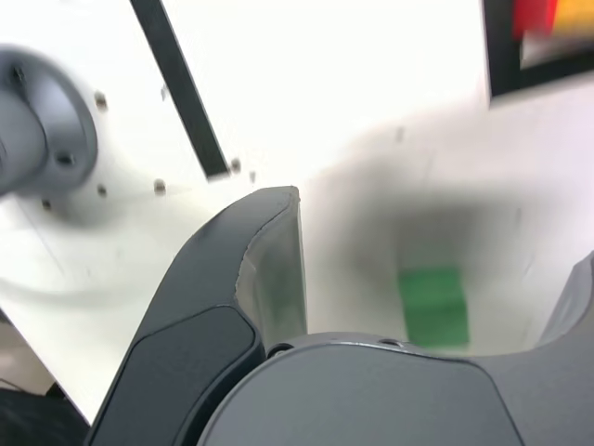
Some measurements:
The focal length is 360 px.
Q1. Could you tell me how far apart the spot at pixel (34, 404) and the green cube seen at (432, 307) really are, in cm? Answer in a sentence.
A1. The distance of the spot at pixel (34, 404) from the green cube seen at (432, 307) is about 99.6 cm.

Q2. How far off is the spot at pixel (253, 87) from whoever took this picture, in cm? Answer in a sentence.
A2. In this image, the depth of the spot at pixel (253, 87) is roughly 22.8 cm.

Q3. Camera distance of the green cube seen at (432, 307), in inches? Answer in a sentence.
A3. From the lens, the green cube seen at (432, 307) is about 9.1 in away.

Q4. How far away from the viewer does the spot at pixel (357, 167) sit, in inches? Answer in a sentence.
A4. From where the picture was taken, the spot at pixel (357, 167) is about 9.4 in away.

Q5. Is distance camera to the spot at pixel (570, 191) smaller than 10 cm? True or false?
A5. false

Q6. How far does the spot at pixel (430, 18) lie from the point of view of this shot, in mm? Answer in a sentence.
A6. Measured from the camera, the spot at pixel (430, 18) is 195 mm away.

